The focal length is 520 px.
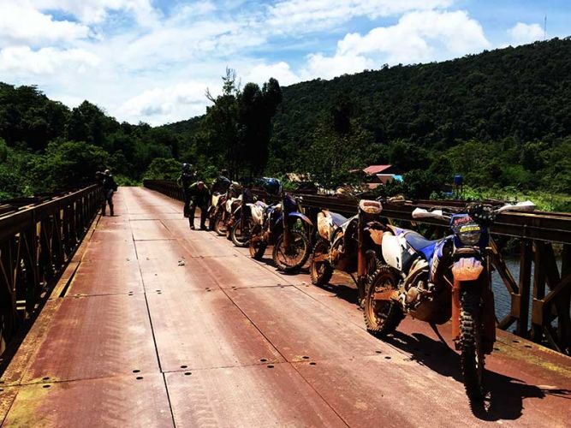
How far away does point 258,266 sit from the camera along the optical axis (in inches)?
311

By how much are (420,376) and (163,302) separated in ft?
9.90

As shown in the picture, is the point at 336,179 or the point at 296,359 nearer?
the point at 296,359

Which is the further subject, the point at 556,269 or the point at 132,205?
the point at 132,205

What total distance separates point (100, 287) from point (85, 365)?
2.70 meters

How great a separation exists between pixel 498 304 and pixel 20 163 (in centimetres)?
6005

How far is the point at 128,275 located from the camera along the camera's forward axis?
280 inches

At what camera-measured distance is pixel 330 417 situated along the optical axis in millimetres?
3059

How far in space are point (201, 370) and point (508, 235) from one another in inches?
108

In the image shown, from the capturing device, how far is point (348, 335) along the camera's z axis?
4.62 meters

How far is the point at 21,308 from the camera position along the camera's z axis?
15.3ft

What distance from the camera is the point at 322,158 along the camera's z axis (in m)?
30.6

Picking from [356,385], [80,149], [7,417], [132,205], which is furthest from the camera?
[80,149]

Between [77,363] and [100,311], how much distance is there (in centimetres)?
148

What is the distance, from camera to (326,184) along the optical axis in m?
29.2

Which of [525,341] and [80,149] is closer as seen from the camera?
[525,341]

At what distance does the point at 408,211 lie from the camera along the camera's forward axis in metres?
5.80

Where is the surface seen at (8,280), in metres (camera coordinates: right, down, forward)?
(-2.30, 0.55, 4.31)

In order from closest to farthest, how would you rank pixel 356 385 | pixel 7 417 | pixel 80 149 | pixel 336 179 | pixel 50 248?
pixel 7 417, pixel 356 385, pixel 50 248, pixel 336 179, pixel 80 149

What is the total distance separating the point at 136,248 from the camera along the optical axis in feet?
31.4

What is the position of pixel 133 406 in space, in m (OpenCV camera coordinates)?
(-0.93, 1.18, 3.18)

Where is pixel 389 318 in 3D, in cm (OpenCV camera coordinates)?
(88, 89, 438)

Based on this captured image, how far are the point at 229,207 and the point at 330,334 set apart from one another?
6749 mm
